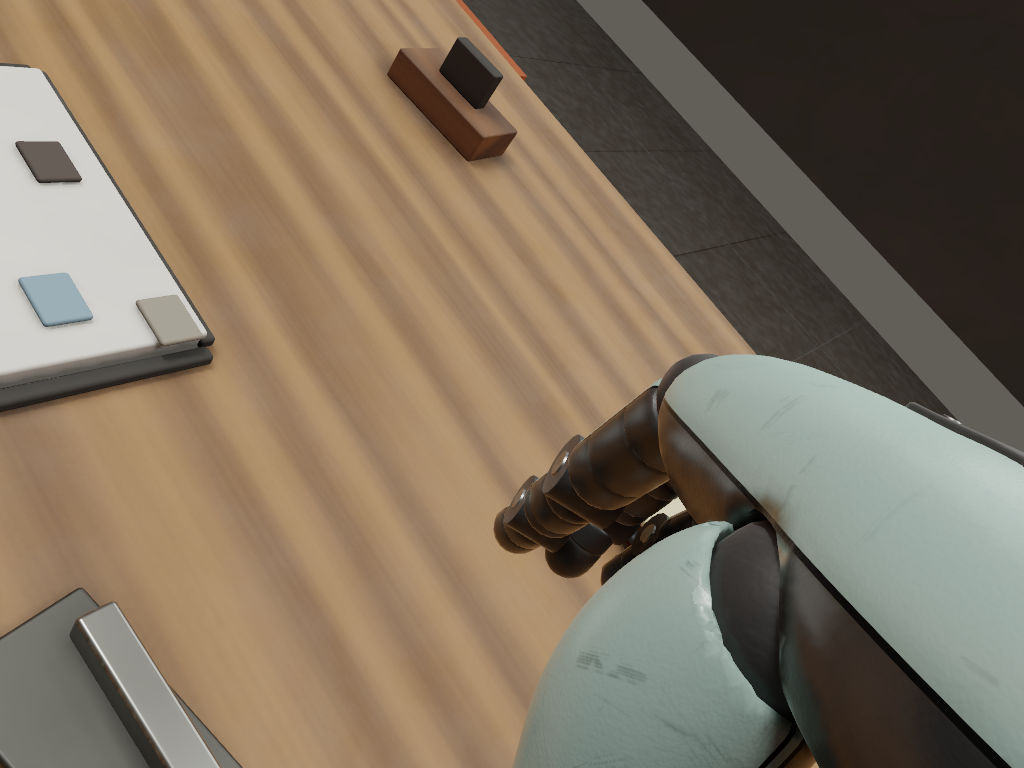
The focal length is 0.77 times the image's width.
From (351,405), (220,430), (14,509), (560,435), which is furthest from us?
(560,435)

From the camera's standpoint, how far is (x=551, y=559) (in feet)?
0.711

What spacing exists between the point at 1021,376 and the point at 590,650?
4385 mm

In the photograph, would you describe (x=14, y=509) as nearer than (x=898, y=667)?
No

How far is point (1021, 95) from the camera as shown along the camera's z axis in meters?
3.523

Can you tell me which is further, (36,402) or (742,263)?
(742,263)

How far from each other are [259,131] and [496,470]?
0.861ft

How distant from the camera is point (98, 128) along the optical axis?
0.424 metres

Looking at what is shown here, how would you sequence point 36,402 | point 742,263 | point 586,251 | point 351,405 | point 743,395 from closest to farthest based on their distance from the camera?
point 743,395 → point 36,402 → point 351,405 → point 586,251 → point 742,263

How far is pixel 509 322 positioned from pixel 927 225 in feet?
13.042

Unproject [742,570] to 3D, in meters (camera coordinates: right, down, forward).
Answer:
(0.025, 0.020, 0.086)

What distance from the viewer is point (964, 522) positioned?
0.225ft

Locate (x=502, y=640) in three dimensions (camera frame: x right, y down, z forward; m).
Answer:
(-0.004, 0.118, 0.367)

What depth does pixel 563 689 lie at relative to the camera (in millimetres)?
94

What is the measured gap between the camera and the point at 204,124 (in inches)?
18.67

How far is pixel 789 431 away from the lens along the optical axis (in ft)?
0.313

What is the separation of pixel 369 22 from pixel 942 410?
312.3 cm

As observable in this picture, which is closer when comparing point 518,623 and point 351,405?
point 518,623

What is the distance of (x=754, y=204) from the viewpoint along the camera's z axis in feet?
11.284

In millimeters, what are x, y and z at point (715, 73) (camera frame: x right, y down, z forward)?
(1108, -1691, 4344)

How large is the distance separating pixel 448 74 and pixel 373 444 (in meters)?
0.355

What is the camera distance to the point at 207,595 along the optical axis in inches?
12.03

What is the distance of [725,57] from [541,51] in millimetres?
1596
